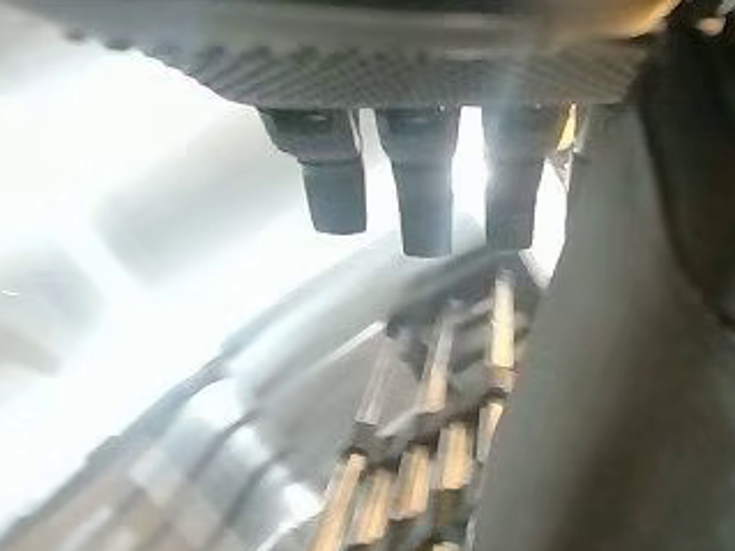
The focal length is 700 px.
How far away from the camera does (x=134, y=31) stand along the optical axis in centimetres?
7.0

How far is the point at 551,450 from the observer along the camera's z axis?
6.0 cm

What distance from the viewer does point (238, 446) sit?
38.4cm

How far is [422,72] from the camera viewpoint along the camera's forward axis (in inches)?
3.30

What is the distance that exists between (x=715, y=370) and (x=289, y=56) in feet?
0.19

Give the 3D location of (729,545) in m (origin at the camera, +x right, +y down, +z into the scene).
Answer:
(0.028, 0.021, 0.050)

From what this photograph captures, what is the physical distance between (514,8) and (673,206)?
0.068 ft

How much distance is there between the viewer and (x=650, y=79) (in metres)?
0.05

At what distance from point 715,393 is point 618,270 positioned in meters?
0.01

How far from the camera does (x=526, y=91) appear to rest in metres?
0.08

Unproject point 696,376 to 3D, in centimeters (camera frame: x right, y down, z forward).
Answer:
(2.4, 0.8, 4.8)

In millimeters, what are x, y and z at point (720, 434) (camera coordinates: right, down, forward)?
(26, 12, 48)

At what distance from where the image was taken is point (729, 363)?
0.151 feet

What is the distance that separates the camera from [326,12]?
0.06m

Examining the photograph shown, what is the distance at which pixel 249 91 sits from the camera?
0.304 feet
